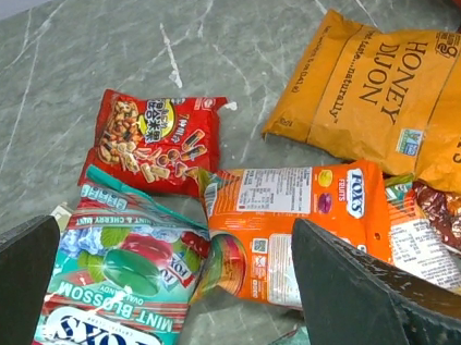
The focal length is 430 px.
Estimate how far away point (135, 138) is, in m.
0.433
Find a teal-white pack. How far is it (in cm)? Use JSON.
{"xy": [131, 256], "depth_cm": 35.2}
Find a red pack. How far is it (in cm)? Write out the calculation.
Location: (153, 143)
Edges: (95, 134), (218, 148)
Apparent size = sqrt((218 - 95)^2 + (148 - 134)^2) = 124 px
Physical size: about 13.4 cm
Distance = focal length * physical size / apparent size = 430 * 13.4 / 124 = 46.5 cm
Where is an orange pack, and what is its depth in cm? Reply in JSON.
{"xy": [438, 107], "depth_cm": 38.2}
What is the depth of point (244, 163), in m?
0.429
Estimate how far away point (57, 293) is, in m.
0.336
